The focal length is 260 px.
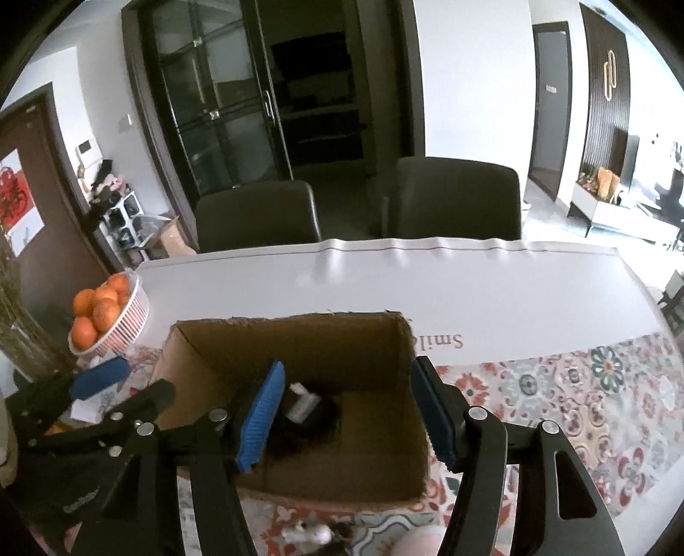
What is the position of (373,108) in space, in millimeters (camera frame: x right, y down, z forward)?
(150, -997, 1157)

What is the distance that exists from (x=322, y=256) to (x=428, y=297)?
0.229 metres

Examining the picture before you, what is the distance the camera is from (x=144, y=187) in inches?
50.83

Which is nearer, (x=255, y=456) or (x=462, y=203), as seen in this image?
(x=255, y=456)

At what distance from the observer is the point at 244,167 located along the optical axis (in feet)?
4.426

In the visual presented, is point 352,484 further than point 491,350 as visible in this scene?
No

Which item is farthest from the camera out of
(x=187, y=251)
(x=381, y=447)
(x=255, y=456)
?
(x=187, y=251)

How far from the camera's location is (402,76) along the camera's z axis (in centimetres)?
96.1

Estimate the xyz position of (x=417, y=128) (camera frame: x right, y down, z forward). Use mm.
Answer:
(330, -768, 1019)

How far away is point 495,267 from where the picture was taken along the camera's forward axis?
444mm

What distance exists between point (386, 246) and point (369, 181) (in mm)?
1171

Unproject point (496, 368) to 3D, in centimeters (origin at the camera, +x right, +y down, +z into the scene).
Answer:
(20.7, 10.1, 31.0)

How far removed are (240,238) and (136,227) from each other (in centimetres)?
142.1

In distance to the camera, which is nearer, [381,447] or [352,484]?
[352,484]

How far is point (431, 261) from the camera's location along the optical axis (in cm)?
47.8

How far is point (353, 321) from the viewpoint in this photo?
8.36 inches

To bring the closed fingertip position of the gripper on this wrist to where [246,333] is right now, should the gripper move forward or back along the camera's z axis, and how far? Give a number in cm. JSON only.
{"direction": "forward", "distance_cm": 9.6}

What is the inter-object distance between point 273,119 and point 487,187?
1.109 m

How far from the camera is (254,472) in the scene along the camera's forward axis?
0.247m

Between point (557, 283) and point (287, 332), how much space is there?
1.628ft

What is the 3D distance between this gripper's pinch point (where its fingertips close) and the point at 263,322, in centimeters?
11.5

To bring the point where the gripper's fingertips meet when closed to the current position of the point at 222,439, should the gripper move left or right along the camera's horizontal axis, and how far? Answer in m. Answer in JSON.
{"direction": "left", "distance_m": 0.038}

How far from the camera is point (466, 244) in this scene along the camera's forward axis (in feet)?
1.638

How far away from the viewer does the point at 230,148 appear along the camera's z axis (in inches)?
49.34

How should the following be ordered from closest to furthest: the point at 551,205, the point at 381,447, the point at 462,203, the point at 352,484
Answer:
the point at 352,484 → the point at 381,447 → the point at 462,203 → the point at 551,205

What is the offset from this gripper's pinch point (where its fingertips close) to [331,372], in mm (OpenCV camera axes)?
(-16, 46, 142)

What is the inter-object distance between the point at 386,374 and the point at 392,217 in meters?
0.530
